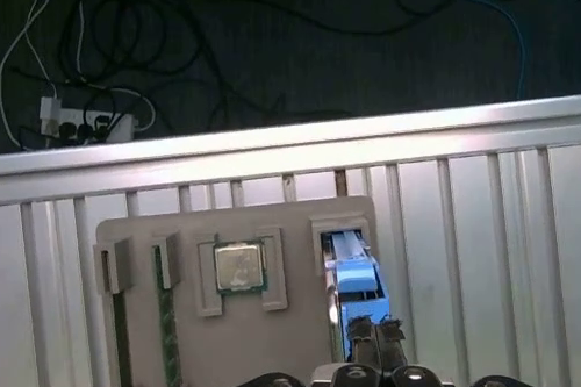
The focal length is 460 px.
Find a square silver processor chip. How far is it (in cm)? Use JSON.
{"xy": [238, 260], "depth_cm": 32.8}
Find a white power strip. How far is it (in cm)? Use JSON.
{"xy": [52, 115], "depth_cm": 112.0}
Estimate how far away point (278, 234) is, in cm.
33.3
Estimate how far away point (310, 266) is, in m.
0.342
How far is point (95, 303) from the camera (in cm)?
34.2
